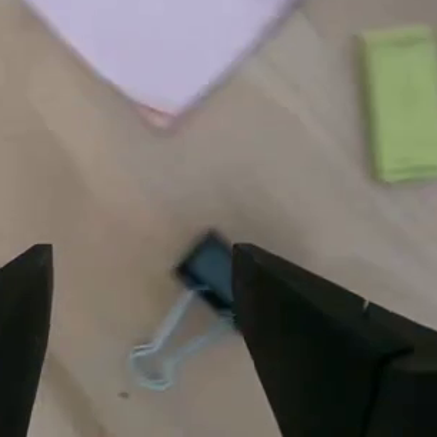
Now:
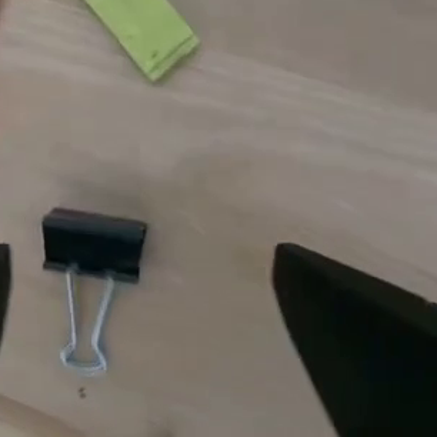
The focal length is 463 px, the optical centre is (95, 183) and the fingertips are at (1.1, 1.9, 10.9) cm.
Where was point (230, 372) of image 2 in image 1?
out of view
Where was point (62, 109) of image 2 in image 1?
[277, 148]
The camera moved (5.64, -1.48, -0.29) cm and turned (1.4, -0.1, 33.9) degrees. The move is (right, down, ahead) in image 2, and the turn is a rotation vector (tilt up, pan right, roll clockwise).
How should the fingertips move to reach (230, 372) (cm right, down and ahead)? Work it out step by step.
Same point in image 1: out of view, so can't triangulate
Depth ≈ 15.2 cm
Right of the camera = (x − centre x) × depth ÷ focal length = (230 − 95) × 15.2 ÷ 463 = 4.4 cm
Down from the camera = (y − centre y) × depth ÷ focal length = (372 − 183) × 15.2 ÷ 463 = 6.2 cm
Offset = (right, down, depth) − fingertips = (4.4, 6.2, 15.2) − (1.1, 1.9, 10.9) = (3.3, 4.3, 4.3) cm
Between the fingers? no
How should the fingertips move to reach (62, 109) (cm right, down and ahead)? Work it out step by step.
Same point in image 1: (277, 148)
Lens distortion: small
Without the rotation = (277, 148) rotated by (-1.4, 0.1, -33.9) degrees = (230, 63)
Shift in x = 230 − 62 = 168 px
Pixels from centre = 230 − 95 = 135 px
Depth = (focal length × move right − pixels from centre × move ahead) ÷ shift = (463 × 5.64 − 135 × (-0.29)) ÷ 168 = (2611.32 − (-39.15)) ÷ 168 = 2650.47 ÷ 168 = 15.8 cm
Right of the camera = (x − centre x) × depth ÷ focal length = (62 − 95) × 15.8 ÷ 463 = -1.1 cm
Down from the camera = (y − centre y) × depth ÷ focal length = (109 − 183) × 15.8 ÷ 463 = -2.5 cm
Offset = (right, down, depth) − fingertips = (-1.1, -2.5, 15.8) − (1.1, 1.9, 10.9) = (-2.2, -4.4, 4.9) cm
Between the fingers? no
